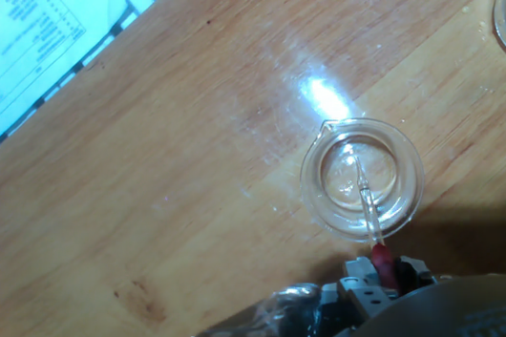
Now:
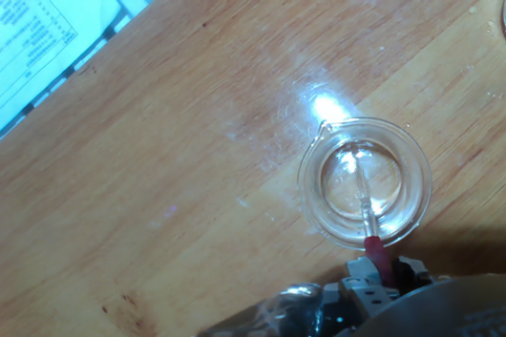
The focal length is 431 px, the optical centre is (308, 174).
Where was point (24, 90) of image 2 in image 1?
[35, 84]
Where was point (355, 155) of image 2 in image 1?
[353, 148]
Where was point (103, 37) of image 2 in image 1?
[111, 34]
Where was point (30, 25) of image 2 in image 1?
[39, 21]
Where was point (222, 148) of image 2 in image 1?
[227, 141]
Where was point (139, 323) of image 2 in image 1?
[149, 307]
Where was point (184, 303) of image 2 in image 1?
[192, 287]
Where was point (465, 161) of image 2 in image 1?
[456, 155]
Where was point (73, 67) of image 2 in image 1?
[81, 62]
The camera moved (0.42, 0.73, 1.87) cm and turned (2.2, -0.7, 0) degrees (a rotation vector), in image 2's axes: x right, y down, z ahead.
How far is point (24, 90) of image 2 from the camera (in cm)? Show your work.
Match in image 1: (35, 84)
Lens distortion: small
Corrected for the turn = (35, 84) rotated by (-2.2, 0.7, 0) degrees = (44, 102)
Disparity in x = 44 - 24 = 20 px
Pixels from centre = 44 - 308 = -264 px
Depth = (focal length * move right - pixels from centre * move ahead) / disparity = (431 * 0.42 - (-264) * 1.87) / 20 = (181.02 - (-493.68)) / 20 = 674.7 / 20 = 33.7 cm
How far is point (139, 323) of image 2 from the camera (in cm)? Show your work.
Match in image 1: (149, 307)
Lens distortion: small
Corrected for the turn = (149, 307) rotated by (-2.2, 0.7, 0) degrees = (153, 325)
Disparity in x = 153 - 139 = 14 px
Pixels from centre = 153 - 308 = -155 px
Depth = (focal length * move right - pixels from centre * move ahead) / disparity = (431 * 0.42 - (-155) * 1.87) / 14 = (181.02 - (-289.85)) / 14 = 470.87 / 14 = 33.6 cm
